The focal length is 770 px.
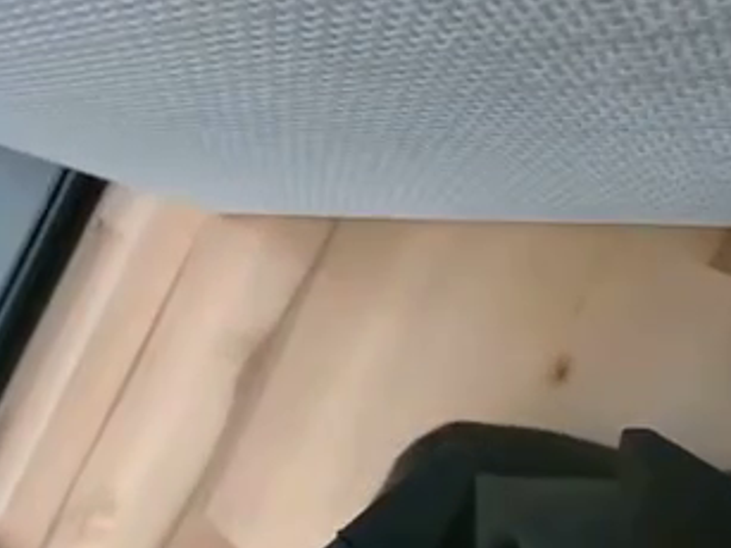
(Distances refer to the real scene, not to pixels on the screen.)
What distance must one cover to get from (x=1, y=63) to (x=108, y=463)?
0.259 metres

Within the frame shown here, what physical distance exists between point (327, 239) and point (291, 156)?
0.361 feet

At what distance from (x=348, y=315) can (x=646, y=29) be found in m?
0.234

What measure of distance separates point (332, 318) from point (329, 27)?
21.1cm

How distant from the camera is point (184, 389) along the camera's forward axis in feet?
1.335

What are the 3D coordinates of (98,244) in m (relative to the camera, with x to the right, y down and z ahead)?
(-0.155, -0.016, 0.484)

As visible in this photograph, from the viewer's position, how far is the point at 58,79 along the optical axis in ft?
0.759

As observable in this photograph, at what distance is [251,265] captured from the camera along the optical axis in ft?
1.315

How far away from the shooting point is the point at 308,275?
375 mm

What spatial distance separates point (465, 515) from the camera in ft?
0.298

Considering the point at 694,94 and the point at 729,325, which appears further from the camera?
the point at 729,325

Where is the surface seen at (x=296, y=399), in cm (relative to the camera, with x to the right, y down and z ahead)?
(-3.1, 5.8, 36.0)

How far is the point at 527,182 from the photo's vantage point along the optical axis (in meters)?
0.245

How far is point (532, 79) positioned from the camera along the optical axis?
16.6 cm

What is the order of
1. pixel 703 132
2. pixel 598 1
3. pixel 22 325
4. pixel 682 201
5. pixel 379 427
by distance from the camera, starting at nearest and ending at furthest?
1. pixel 598 1
2. pixel 703 132
3. pixel 682 201
4. pixel 379 427
5. pixel 22 325

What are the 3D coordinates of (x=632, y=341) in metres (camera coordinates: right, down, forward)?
(0.097, 0.024, 0.270)

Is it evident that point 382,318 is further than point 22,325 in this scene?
No

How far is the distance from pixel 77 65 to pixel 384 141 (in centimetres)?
8.2

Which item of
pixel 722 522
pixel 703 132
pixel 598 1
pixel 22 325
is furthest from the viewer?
pixel 22 325

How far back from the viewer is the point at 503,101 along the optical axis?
18.2 centimetres

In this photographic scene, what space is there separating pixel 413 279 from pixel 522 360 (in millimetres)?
66

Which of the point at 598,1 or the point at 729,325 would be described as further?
the point at 729,325

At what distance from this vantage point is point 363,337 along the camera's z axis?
34.6 centimetres
